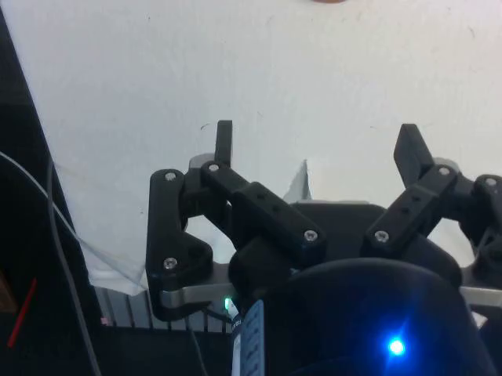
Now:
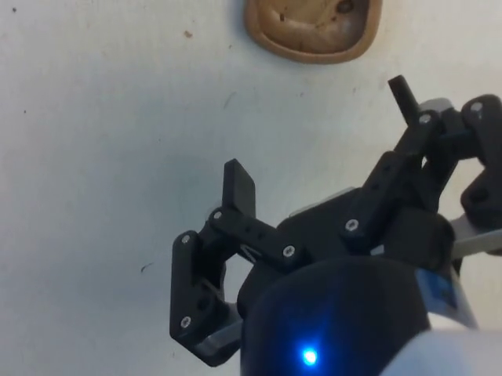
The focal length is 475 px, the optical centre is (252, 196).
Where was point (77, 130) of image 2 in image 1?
[178, 31]
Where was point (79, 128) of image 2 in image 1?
[179, 30]
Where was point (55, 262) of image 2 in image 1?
[148, 119]
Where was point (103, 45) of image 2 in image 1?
out of view
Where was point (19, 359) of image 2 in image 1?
[110, 189]
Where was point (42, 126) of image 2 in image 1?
[158, 27]
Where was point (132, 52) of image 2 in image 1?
out of view
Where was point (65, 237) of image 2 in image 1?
[158, 102]
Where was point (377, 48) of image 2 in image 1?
out of view
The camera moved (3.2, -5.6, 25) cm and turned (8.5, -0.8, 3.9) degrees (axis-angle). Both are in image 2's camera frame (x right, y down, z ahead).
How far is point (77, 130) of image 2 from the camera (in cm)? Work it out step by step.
Match in image 1: (178, 31)
Lens distortion: small
Corrected for the turn = (178, 31) rotated by (-8.5, 0.8, -3.9) degrees = (179, 112)
Parallax in x = 179 - 77 = 102 px
Pixels from centre = 179 - 252 = -73 px
Depth = (focal length · move right - pixels from centre · move ahead) / parallax = (475 · 3.2 - (-73) · 25) / 102 = (1520 - (-1825)) / 102 = 3345 / 102 = 32.8 cm
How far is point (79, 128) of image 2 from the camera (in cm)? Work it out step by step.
Match in image 1: (179, 30)
Lens distortion: small
Corrected for the turn = (179, 30) rotated by (-8.5, 0.8, -3.9) degrees = (180, 111)
Parallax in x = 180 - 79 = 101 px
Pixels from centre = 180 - 252 = -72 px
Depth = (focal length · move right - pixels from centre · move ahead) / parallax = (475 · 3.2 - (-72) · 25) / 101 = (1520 - (-1800)) / 101 = 3320 / 101 = 32.9 cm
